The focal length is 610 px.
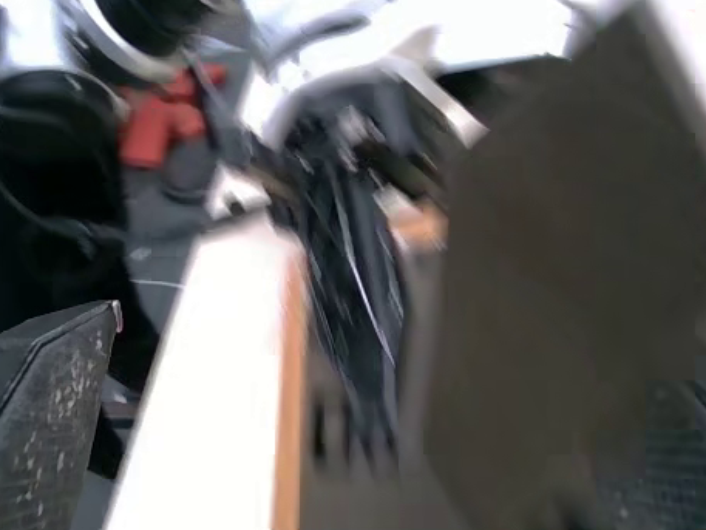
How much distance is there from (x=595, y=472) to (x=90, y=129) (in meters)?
0.258

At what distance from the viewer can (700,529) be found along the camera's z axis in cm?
7.4

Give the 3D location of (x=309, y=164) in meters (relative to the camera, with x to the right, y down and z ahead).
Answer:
(-0.014, -0.033, 0.198)

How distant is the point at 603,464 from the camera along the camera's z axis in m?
0.093

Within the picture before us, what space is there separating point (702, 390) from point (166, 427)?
10.57 inches

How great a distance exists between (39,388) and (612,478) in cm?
7.9

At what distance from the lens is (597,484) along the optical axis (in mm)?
93

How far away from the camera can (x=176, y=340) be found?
1.102 ft

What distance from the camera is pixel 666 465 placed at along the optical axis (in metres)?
0.080

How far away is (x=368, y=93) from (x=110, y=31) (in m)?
0.137

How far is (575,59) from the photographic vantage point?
6.3 centimetres

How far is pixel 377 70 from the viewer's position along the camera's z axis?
19.3 cm

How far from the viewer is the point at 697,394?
0.076 meters

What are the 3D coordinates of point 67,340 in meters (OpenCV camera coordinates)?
(-0.038, 0.010, 0.079)

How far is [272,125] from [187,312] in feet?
0.586

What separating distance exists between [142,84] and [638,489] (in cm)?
26.3

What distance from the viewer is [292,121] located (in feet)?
0.648

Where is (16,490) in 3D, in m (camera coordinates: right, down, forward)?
(-0.036, 0.024, 0.062)
